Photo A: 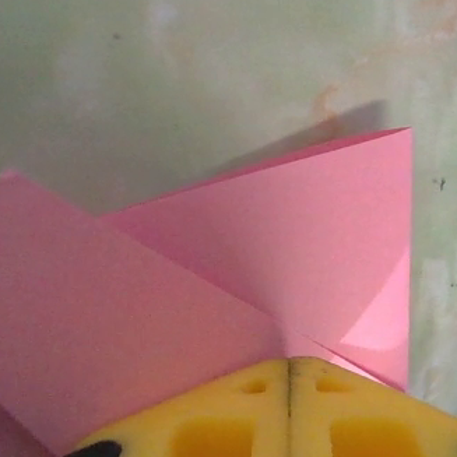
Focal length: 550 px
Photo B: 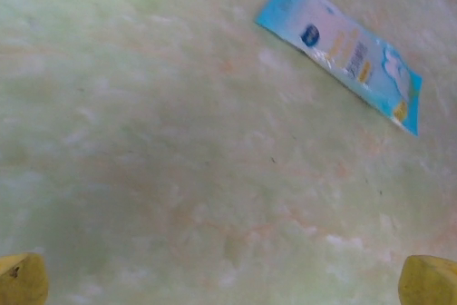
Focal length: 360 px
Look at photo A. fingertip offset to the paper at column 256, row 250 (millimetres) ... left 5 / up 20 / forward 1
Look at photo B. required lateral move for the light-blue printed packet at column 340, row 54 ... right
